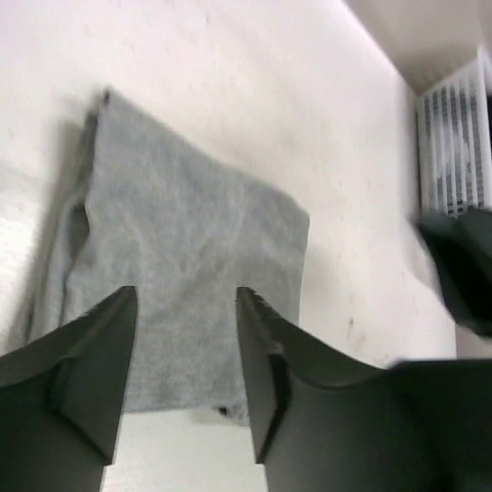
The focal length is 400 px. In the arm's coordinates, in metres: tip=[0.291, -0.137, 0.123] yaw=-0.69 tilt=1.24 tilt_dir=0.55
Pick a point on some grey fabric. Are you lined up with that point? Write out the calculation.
Grey fabric: pixel (162, 220)
Spot straight below the gripper: (63, 312)
Error right in the picture ≈ 0.058 m
Error up in the picture ≈ 0.062 m
Picture right, in the arm's axes = (cos(yaw), sin(yaw)) = (cos(-0.69), sin(-0.69)) = (0.771, -0.637)
Picture up, in the arm's axes = (-sin(yaw), cos(yaw)) = (0.637, 0.771)
Move = error right × picture right + error up × picture up = 0.058 × (0.771, -0.637) + 0.062 × (0.637, 0.771) = (0.084, 0.011) m
Target = tip + move = (0.291, -0.137) + (0.084, 0.011) = (0.375, -0.126) m
Length of the move = √(0.084² + 0.011²) = 0.085 m
Lined up (within 0.02 m)? 0.085 ≥ 0.02, so no
